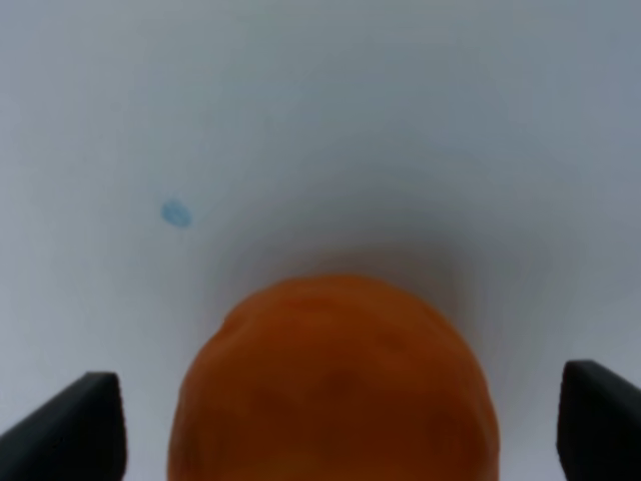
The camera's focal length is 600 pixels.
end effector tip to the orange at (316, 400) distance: 10 millimetres.
